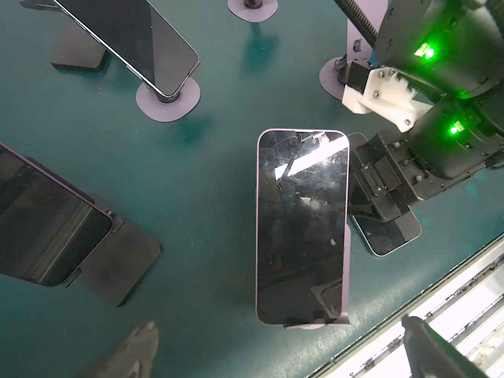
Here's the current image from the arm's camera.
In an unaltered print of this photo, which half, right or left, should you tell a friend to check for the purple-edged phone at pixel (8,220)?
left
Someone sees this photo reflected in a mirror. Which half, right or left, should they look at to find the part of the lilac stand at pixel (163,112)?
right
